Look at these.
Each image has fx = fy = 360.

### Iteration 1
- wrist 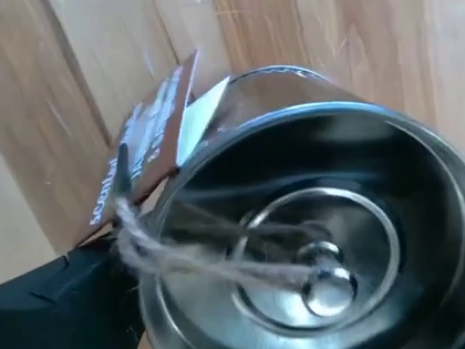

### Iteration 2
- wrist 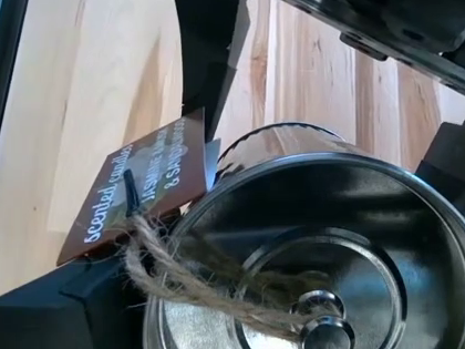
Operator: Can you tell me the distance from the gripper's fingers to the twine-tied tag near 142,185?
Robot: 5.1 cm from the fingertips.
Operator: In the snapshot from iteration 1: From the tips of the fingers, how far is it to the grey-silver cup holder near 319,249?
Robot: Roughly 3.6 cm.
